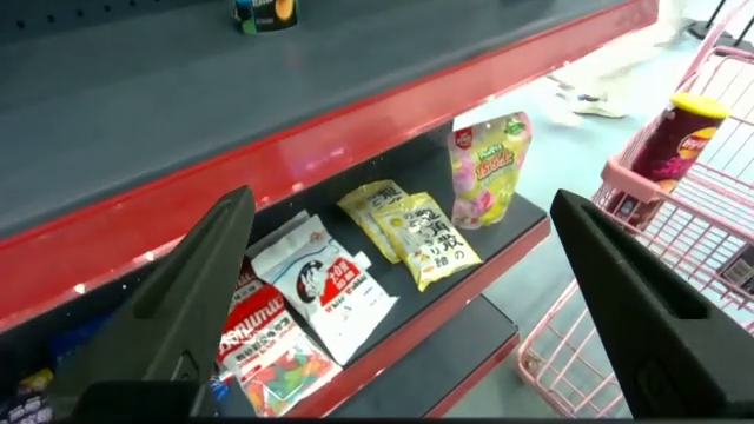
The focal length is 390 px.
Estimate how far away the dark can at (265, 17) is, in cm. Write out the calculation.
True size ≈ 5.9 cm
Edges: (235, 17), (297, 17)
Size in pixels = 297 - 235 = 62 px
Depth = focal length × true size / size in pixels = 390 × 5.9 / 62 = 37.1 cm
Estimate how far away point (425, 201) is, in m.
0.764
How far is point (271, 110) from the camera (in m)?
0.267
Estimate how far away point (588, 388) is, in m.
1.019
